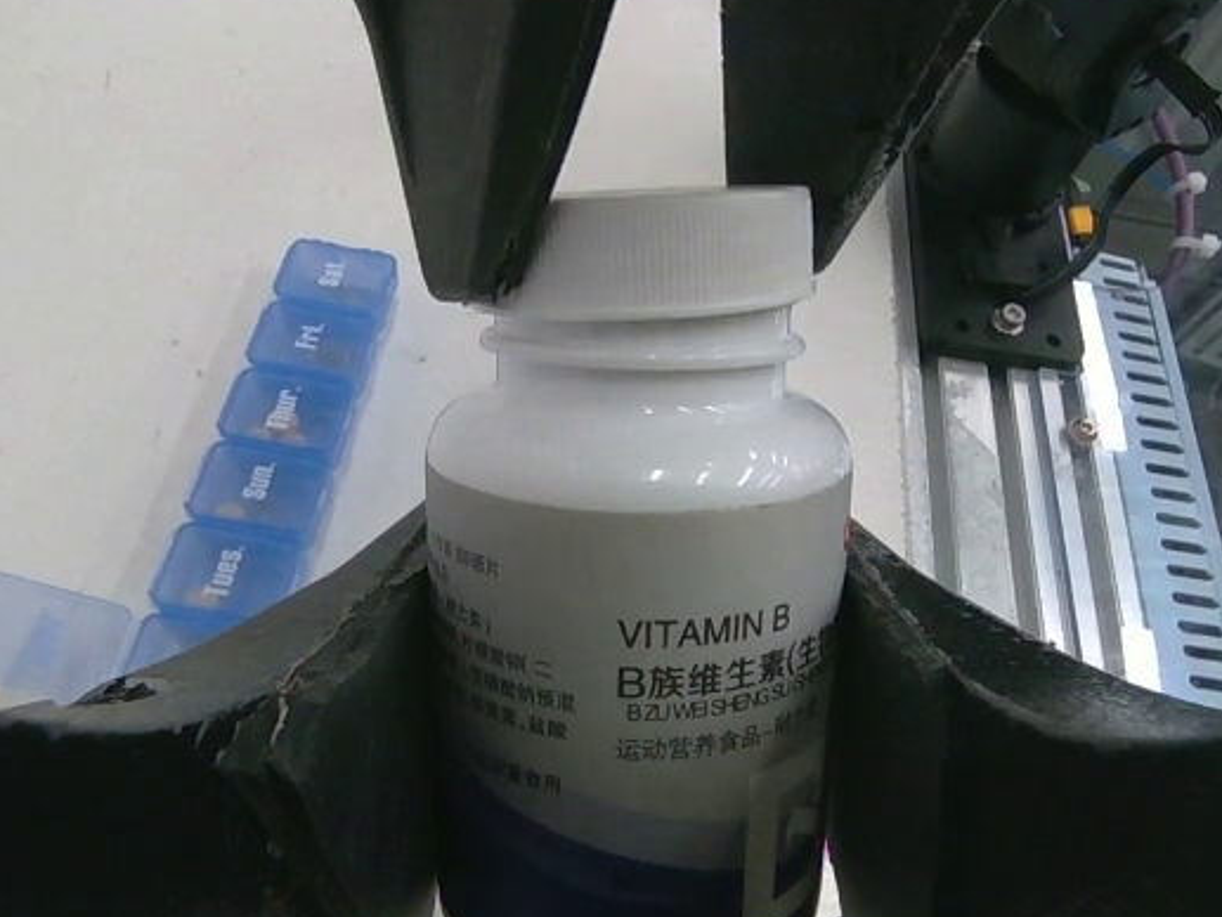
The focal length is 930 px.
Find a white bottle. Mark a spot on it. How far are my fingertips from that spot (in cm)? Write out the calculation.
Where the fingertips would meet: pixel (637, 521), depth ≈ 14.9 cm
White bottle: pixel (639, 499), depth ≈ 8.8 cm
Forward = object depth - fingertip depth = 8.8 - 14.9 = -6.1 cm
Right of the fingertips ≈ 0.0 cm
Down from the fingertips ≈ -0.9 cm
Straight-line distance = √(forward² + right² + down²) = √((-6.1)² + 0.0² + (-0.9)²) = 6.2 cm
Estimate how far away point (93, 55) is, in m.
0.398
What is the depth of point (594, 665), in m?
0.091
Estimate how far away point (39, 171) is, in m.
0.363
